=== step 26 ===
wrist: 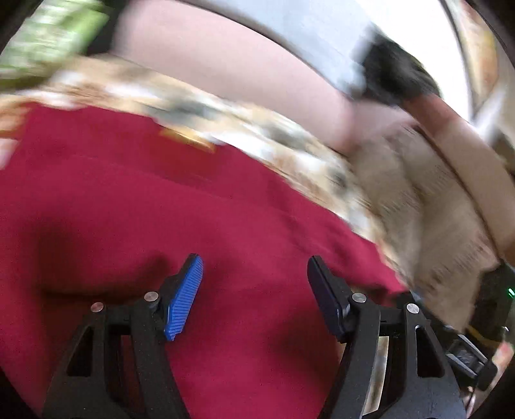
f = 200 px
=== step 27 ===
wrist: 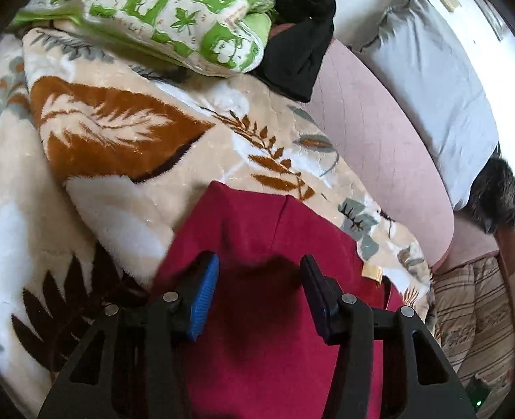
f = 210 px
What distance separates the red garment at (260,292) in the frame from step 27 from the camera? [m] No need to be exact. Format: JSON {"result_m": 0.12}
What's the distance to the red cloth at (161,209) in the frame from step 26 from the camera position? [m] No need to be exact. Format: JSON {"result_m": 0.17}
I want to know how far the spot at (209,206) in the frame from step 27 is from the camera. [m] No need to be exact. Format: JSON {"result_m": 0.13}
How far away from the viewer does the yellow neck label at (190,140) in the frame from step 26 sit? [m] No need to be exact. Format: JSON {"result_m": 0.24}
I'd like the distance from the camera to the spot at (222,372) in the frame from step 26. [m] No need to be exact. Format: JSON {"result_m": 0.11}
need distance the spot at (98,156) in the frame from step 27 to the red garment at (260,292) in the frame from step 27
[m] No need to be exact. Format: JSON {"result_m": 0.13}
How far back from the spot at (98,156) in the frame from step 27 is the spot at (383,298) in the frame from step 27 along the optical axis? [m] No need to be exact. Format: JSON {"result_m": 0.13}
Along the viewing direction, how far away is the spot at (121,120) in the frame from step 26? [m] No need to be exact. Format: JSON {"result_m": 0.18}
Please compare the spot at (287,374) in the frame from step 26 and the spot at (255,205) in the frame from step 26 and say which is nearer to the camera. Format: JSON {"result": "spot at (287,374) in the frame from step 26"}
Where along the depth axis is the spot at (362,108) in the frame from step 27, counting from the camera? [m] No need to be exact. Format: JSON {"result_m": 0.27}
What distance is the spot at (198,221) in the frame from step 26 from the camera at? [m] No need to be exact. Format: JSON {"result_m": 0.18}
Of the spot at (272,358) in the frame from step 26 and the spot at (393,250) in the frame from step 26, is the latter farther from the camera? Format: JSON {"result": true}
